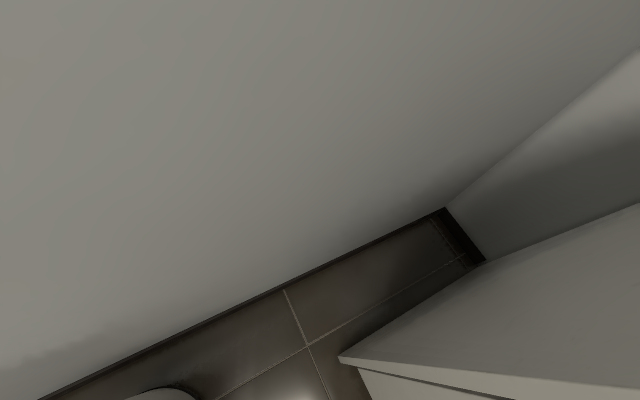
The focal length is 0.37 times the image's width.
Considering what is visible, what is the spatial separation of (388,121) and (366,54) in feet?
0.318

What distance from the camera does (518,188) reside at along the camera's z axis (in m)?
0.695

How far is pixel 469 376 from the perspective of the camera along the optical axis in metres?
0.231

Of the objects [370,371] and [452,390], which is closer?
[452,390]

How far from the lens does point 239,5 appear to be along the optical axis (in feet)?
0.387

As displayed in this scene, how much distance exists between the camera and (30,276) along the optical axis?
0.205 meters

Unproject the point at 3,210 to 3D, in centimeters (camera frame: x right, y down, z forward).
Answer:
(-18.3, 0.6, 14.7)

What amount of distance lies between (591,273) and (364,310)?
22.18 inches

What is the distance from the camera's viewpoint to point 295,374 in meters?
0.658

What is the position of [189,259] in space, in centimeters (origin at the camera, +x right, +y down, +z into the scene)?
(-16.1, 7.3, 31.4)

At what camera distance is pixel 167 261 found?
0.292 m

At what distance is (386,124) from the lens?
0.267 m

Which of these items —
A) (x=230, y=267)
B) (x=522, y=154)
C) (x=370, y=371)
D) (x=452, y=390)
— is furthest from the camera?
(x=522, y=154)

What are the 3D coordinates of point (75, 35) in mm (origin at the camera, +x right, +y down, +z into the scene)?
(-96, -65, 101)

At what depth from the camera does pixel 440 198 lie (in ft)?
2.516

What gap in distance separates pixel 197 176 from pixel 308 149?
0.098m

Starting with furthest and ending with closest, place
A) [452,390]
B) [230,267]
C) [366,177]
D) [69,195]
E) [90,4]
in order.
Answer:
[230,267] → [366,177] → [452,390] → [69,195] → [90,4]

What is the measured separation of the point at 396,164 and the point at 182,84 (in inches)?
11.85

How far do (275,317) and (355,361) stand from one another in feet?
0.860

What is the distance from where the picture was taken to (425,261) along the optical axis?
87.7 cm

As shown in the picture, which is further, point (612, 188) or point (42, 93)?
point (612, 188)

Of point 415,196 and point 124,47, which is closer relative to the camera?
point 124,47

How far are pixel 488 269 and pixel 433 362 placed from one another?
546 mm
